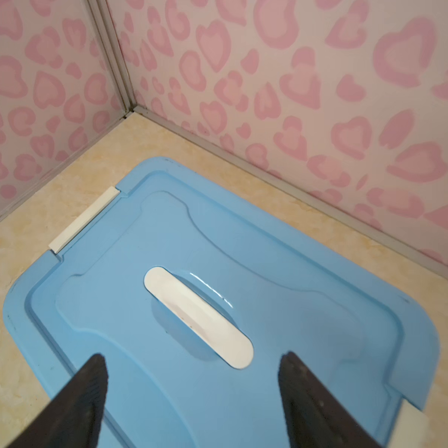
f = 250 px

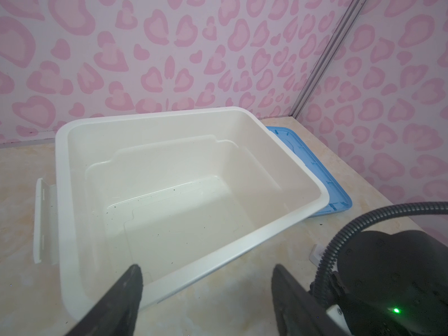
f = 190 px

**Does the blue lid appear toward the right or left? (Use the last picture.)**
right

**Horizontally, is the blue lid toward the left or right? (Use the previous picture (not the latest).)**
right

